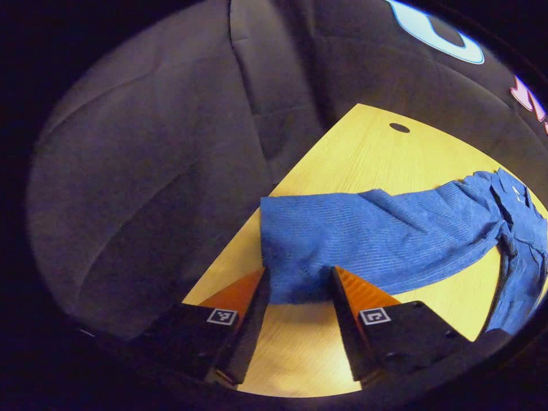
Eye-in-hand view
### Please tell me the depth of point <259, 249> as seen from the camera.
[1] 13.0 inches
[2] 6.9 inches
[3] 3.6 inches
2

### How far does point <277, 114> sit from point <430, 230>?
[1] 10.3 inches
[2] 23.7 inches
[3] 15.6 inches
2

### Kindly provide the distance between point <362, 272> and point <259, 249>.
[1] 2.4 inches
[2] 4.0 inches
2

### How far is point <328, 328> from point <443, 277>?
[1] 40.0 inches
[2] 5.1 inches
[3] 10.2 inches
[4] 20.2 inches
2

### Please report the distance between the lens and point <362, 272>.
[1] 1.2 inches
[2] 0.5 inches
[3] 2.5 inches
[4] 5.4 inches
4

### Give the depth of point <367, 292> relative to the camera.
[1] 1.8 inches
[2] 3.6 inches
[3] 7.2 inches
2

